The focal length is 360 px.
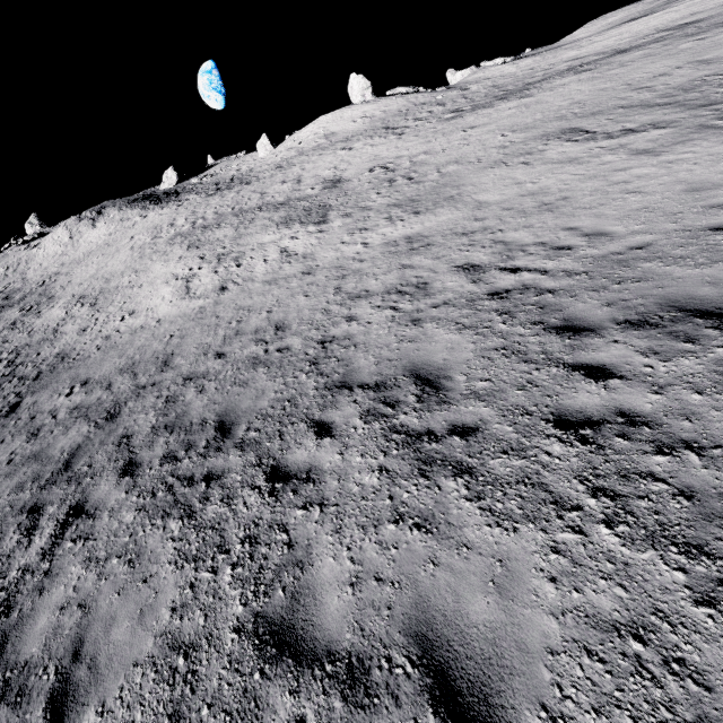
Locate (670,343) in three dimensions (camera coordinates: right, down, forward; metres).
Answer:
(4.19, -0.24, 4.90)

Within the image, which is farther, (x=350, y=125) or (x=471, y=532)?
(x=350, y=125)

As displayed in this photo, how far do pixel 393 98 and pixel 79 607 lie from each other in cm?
4587

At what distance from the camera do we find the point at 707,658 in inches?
97.2

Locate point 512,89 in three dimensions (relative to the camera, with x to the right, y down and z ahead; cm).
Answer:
(1099, -1980, 2634)

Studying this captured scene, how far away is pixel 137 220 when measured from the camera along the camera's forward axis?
4078 centimetres

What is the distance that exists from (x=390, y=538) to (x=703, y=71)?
21.7 metres

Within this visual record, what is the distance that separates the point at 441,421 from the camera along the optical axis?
5.21 metres

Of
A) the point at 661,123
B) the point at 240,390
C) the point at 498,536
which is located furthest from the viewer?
the point at 661,123

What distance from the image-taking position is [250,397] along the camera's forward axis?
25.8ft

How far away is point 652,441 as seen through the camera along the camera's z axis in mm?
3863

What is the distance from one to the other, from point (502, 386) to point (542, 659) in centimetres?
331

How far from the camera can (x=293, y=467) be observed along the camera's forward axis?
5.52m

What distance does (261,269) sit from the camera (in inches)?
639

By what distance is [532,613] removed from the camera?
3.00 meters

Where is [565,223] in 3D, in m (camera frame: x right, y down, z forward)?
(5.25, -3.56, 9.31)

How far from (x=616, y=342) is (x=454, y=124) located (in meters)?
24.2

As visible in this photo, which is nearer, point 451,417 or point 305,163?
point 451,417

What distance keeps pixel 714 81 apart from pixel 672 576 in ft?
62.3

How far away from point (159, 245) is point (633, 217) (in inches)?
1200

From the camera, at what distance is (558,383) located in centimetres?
503

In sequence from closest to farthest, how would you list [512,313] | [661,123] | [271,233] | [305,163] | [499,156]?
1. [512,313]
2. [661,123]
3. [499,156]
4. [271,233]
5. [305,163]

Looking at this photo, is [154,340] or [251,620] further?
[154,340]
